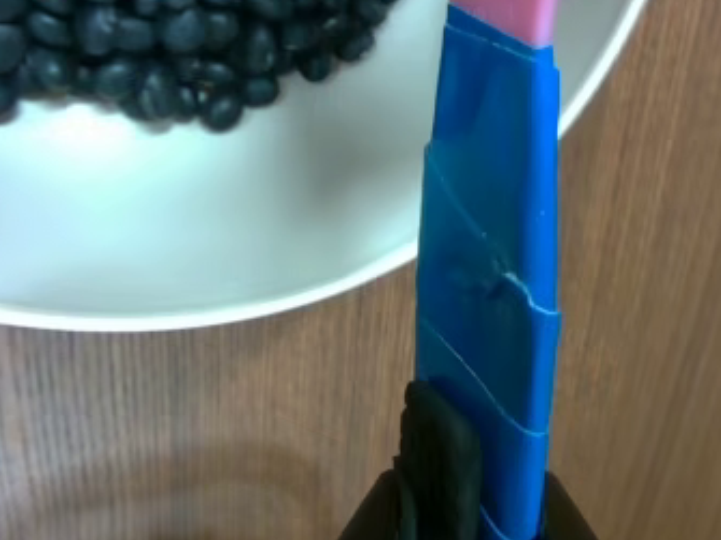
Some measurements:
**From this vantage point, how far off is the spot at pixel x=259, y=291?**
11.9cm, roughly.

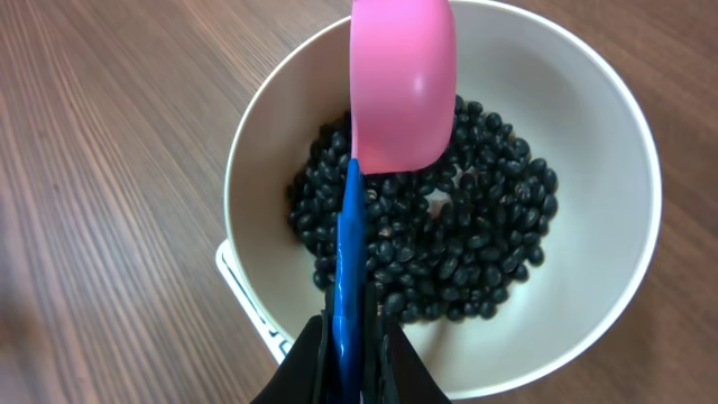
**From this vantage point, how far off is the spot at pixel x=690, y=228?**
20.8cm, roughly.

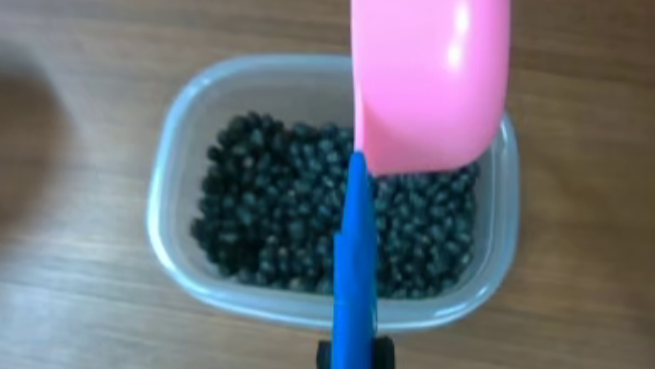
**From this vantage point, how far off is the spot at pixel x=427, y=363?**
28.3cm, roughly.

